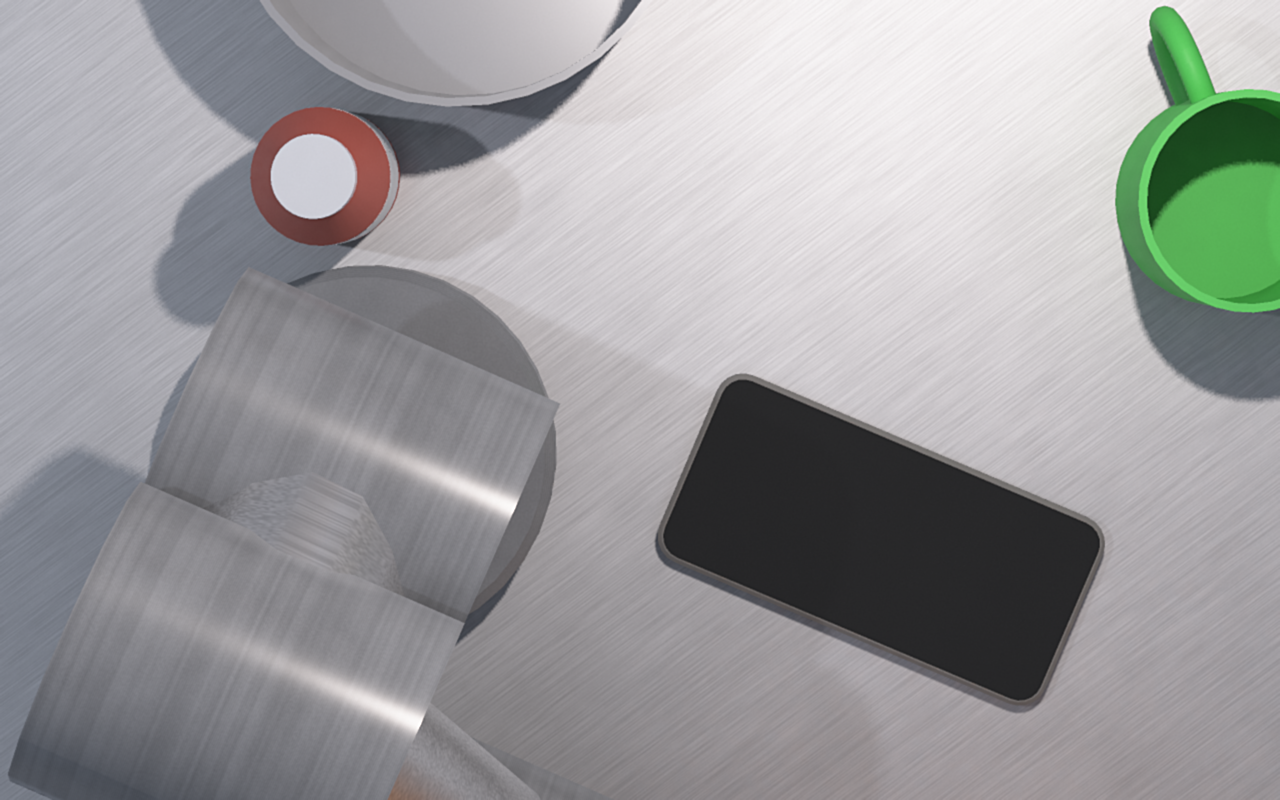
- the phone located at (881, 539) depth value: 1.93 m
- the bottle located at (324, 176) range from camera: 1.81 m
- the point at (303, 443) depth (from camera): 1.70 m
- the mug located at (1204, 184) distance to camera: 1.93 m
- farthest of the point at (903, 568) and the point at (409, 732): the point at (903, 568)
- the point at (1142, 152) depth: 1.87 m
